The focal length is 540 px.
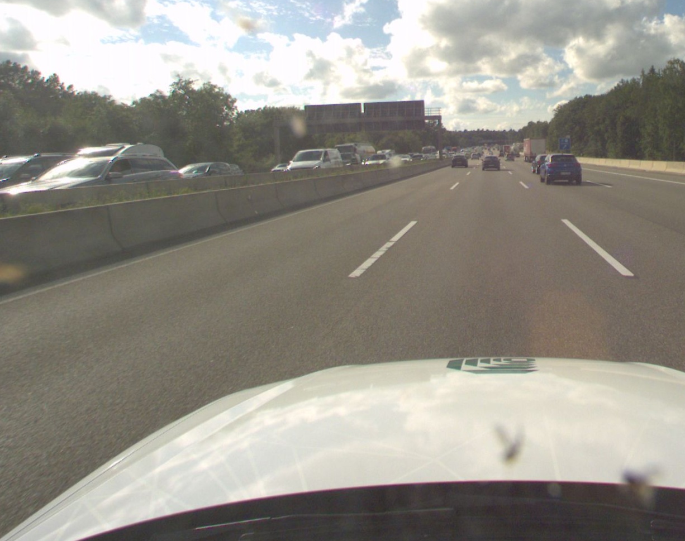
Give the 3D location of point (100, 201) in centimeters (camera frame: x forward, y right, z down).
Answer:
(1162, -434, -139)

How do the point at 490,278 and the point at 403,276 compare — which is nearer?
the point at 490,278

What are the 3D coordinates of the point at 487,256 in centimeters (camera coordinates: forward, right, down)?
(801, 217, -16)

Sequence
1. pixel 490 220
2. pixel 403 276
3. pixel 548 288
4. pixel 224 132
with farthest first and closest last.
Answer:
pixel 224 132 → pixel 490 220 → pixel 403 276 → pixel 548 288

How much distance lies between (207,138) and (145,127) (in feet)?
49.7

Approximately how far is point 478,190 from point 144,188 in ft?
44.9

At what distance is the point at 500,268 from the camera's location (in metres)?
7.16

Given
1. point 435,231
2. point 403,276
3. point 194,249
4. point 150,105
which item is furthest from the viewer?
point 150,105

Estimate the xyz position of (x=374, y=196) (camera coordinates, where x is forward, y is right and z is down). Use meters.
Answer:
(20.94, 1.27, -2.72)

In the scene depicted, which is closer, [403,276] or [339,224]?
[403,276]

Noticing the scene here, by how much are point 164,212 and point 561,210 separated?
30.1 ft

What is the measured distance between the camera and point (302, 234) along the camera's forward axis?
11.5 meters

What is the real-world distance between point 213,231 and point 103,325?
21.8 ft

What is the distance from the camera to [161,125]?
67172mm

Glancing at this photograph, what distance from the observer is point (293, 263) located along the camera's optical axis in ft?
27.8

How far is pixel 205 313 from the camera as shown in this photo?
20.2ft

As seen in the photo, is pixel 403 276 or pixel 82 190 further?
pixel 82 190

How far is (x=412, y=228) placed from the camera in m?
11.5

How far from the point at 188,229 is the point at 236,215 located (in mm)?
1992

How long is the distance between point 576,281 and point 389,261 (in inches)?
113

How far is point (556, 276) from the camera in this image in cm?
647

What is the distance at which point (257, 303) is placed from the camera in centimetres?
635

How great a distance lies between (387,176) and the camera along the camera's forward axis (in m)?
32.7
